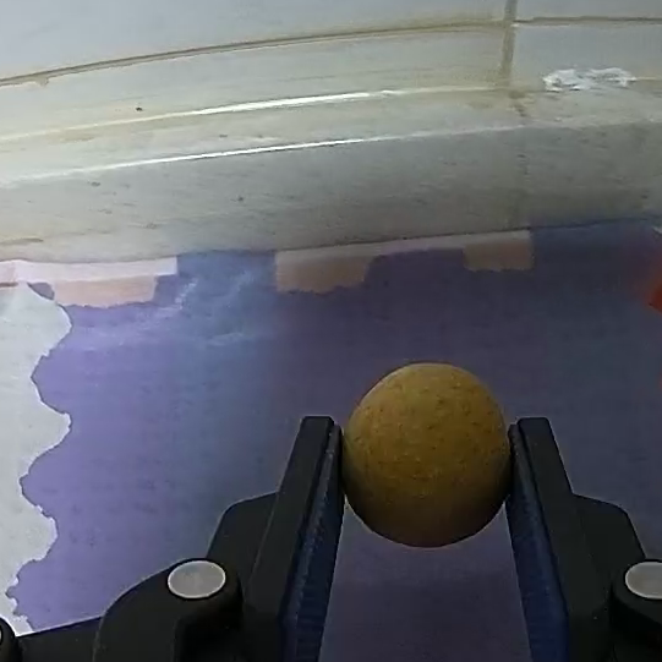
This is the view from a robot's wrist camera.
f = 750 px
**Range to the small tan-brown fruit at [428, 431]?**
Approximately 4 inches.

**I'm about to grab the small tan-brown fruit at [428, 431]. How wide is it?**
My estimate is 1 inch.

